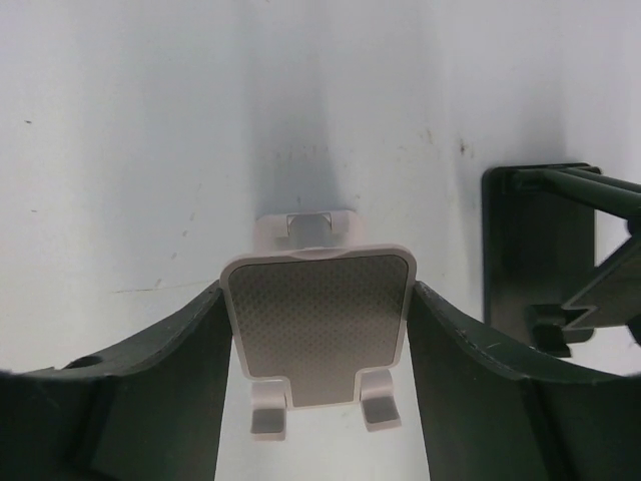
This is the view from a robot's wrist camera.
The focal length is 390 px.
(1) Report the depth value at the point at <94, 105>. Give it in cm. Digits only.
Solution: 23
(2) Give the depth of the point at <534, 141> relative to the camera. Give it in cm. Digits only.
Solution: 25
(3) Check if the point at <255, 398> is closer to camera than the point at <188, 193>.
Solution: Yep
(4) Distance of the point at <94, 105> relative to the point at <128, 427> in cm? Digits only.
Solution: 22
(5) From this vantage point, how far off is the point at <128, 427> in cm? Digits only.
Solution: 7
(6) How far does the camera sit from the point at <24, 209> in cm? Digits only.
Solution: 23
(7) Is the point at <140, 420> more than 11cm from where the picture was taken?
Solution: Nope
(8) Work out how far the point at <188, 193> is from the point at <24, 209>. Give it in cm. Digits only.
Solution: 10
